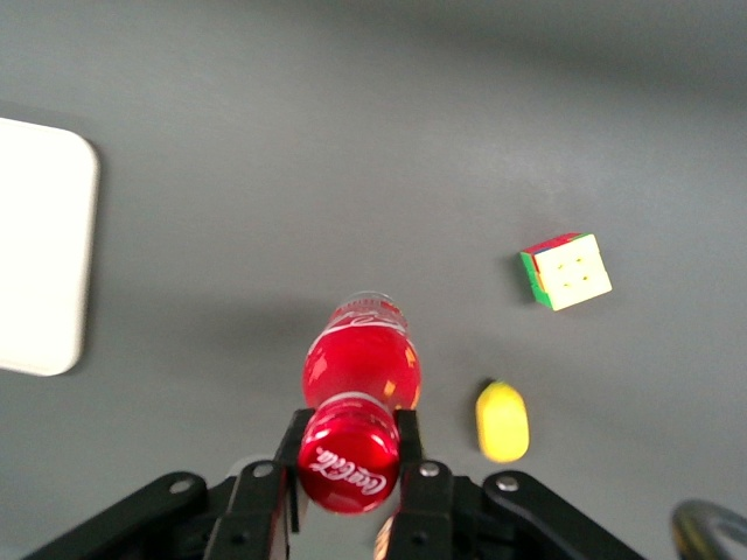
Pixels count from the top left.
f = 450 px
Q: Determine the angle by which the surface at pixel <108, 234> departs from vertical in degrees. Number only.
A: 90
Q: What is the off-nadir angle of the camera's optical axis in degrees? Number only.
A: 8
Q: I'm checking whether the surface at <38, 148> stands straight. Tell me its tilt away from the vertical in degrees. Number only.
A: 90
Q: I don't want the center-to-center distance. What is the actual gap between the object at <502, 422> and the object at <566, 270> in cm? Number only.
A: 8.1
